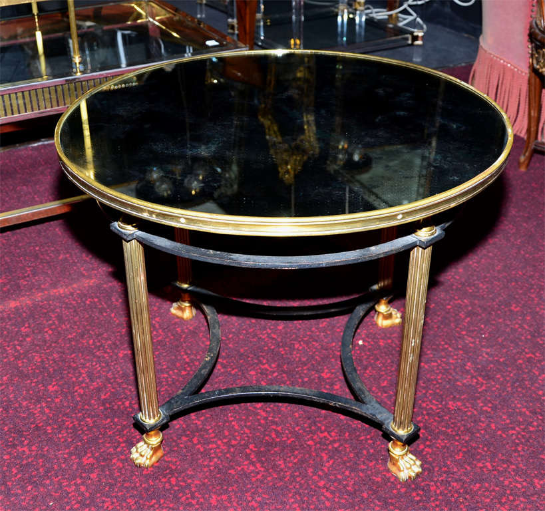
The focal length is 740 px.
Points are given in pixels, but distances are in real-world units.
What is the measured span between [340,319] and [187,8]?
3.48 metres

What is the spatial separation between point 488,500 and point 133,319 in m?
0.90

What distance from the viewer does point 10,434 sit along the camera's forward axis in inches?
73.2

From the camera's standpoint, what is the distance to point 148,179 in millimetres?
1462

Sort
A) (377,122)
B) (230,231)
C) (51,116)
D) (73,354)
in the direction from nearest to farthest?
(230,231), (377,122), (73,354), (51,116)

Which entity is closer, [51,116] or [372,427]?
[372,427]

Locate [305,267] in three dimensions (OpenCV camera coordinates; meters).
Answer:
(0.06, 0.02, 1.40)

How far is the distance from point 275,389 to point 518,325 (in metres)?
0.87

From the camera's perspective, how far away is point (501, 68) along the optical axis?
320 cm

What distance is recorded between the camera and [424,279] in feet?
5.04

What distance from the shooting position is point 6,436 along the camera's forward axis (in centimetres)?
186

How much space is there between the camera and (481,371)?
2.08 metres

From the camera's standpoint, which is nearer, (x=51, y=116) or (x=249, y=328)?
(x=249, y=328)

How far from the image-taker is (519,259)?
257 centimetres

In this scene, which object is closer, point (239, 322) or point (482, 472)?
point (482, 472)

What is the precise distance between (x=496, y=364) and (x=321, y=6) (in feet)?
10.9

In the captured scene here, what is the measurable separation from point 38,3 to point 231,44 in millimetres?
987

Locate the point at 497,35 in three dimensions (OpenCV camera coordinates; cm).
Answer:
(96, -94, 316)

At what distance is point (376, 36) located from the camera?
14.5 feet

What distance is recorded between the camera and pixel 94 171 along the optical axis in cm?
149

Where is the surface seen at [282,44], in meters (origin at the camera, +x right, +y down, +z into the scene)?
(0.06, -1.23, 4.34)

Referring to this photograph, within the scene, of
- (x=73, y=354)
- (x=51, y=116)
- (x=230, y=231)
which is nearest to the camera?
(x=230, y=231)

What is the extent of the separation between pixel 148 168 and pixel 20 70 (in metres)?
1.32
